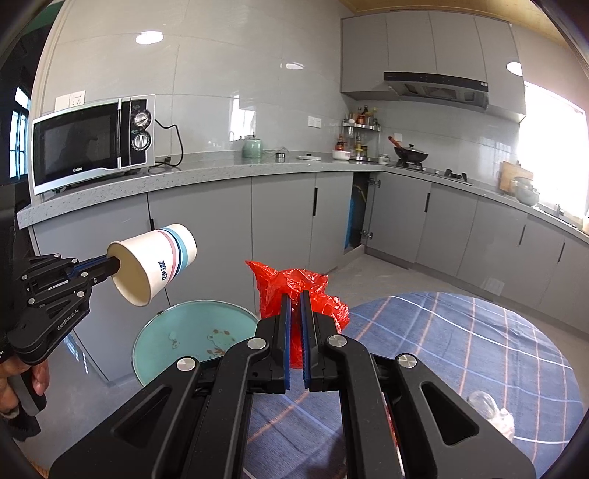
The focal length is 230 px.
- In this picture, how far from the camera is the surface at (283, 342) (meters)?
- It's about 0.081 m away.
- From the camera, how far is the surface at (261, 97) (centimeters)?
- Around 132.4 cm.
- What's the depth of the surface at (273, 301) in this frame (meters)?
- I'd say 0.122 m.
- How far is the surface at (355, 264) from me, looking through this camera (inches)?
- 69.3 in or so.
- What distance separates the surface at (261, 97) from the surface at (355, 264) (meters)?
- Approximately 1.436 m.
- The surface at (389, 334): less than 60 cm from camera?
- yes
